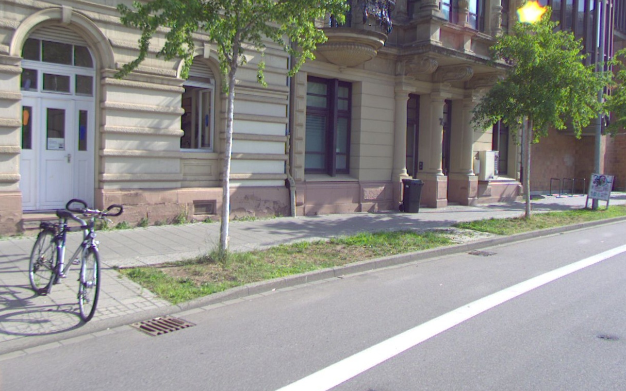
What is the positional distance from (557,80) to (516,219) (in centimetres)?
367

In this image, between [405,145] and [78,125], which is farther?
[405,145]

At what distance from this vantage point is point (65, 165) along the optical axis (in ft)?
30.9

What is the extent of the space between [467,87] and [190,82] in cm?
1032

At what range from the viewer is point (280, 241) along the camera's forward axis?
9.35m

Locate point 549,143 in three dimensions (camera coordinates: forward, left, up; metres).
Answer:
(25.34, -11.25, 2.40)

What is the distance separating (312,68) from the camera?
12.8m

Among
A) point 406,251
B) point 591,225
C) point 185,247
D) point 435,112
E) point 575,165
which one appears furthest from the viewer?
point 575,165

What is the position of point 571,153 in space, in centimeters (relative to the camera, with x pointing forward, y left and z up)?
(2718, -1314, 211)

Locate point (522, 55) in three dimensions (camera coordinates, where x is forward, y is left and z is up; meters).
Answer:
(13.22, -5.27, 3.41)

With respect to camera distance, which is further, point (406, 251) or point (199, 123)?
point (199, 123)

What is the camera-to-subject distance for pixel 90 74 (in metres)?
9.64

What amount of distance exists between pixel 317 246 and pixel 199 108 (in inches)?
191

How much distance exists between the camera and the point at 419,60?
14.6 m

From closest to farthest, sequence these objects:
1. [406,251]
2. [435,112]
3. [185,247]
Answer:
[185,247]
[406,251]
[435,112]

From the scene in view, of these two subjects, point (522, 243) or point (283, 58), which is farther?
point (283, 58)

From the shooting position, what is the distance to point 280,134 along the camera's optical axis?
40.6ft

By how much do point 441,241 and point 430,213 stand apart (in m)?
4.44

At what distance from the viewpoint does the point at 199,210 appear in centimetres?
1095

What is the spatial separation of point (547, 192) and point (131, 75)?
21.1 meters

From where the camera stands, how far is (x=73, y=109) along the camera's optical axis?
30.9ft

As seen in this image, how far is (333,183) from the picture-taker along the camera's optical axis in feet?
44.6

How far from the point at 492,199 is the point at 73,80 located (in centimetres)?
1450
